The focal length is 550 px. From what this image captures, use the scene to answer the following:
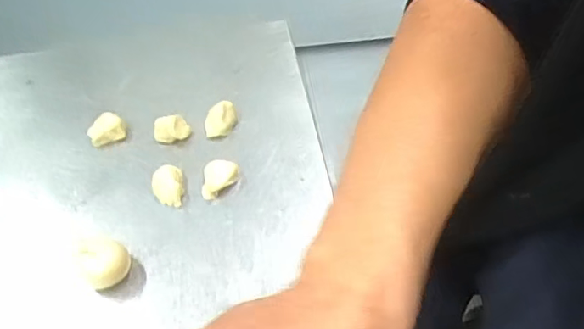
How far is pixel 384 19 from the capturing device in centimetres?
205.6

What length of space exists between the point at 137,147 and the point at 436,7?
249mm

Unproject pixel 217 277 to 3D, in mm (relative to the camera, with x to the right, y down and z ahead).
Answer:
(-50, 76, 370)

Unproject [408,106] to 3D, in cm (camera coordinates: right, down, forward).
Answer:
(6.3, -3.2, 29.8)

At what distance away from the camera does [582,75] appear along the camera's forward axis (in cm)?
24.1

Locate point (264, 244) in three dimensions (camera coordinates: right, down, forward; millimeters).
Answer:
(-19, 56, 386)

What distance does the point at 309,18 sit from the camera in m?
1.815

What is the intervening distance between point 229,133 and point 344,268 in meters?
0.214

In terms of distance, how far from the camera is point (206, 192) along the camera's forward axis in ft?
1.324

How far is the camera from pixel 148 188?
40.6 cm

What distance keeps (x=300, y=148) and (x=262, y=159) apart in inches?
1.22

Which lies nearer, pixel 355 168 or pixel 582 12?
pixel 582 12

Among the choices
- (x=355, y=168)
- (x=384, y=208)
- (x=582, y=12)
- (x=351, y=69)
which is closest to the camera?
(x=582, y=12)

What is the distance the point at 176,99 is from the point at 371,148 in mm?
226

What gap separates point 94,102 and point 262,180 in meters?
0.161

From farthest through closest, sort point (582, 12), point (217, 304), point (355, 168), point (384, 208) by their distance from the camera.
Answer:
point (217, 304) > point (355, 168) > point (384, 208) > point (582, 12)

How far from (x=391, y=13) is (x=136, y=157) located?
1.800 meters

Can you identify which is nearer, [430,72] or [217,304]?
[430,72]

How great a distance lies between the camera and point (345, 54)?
200.6 centimetres

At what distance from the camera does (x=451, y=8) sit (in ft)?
1.020

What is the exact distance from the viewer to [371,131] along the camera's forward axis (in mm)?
301

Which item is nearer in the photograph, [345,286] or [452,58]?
[345,286]

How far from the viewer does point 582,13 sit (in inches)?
8.84
